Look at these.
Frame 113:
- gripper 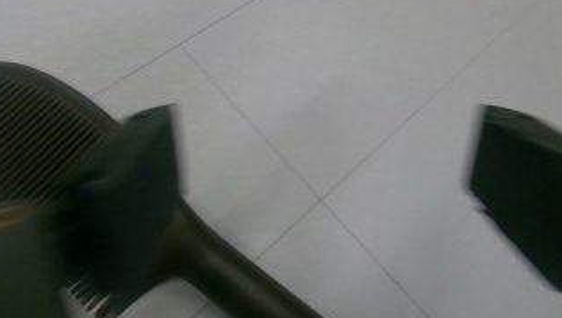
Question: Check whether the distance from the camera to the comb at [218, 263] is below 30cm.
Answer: Yes.

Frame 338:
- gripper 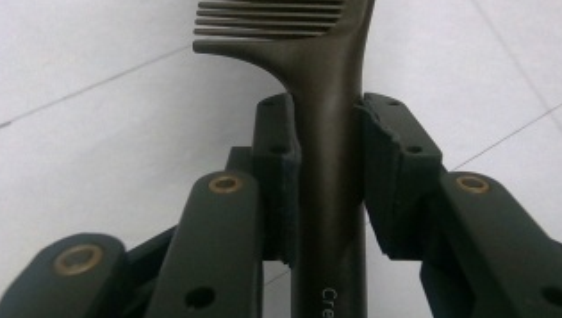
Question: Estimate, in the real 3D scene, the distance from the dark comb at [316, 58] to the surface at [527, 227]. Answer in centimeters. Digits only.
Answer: 5.9

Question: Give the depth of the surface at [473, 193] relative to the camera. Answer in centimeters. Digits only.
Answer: 7.4

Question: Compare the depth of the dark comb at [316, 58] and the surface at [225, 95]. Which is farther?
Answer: surface at [225, 95]

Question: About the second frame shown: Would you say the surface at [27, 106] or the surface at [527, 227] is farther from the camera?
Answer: surface at [27, 106]

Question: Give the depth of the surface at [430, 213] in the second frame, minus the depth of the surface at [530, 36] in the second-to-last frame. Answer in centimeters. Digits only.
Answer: -12.1

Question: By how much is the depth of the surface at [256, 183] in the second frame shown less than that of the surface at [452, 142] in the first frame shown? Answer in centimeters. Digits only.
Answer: 9.5

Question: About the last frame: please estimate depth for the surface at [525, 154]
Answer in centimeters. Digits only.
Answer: 15.7

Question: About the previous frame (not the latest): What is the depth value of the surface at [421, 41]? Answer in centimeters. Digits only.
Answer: 19.2

